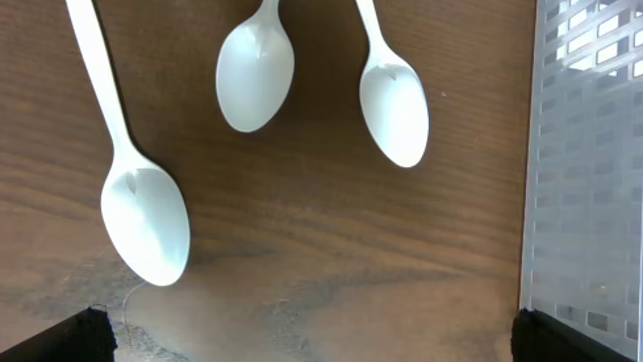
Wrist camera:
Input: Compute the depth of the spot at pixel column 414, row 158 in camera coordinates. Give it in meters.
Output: I'd say 0.234 m.
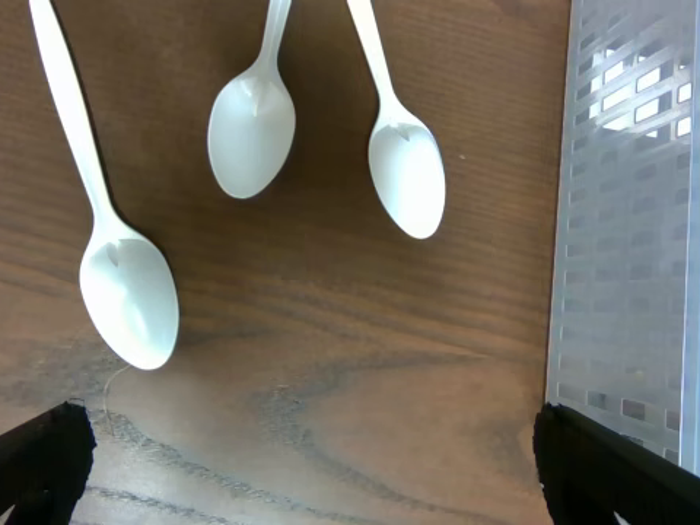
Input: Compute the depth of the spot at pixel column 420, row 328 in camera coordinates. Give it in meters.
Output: I'd say 0.233 m.
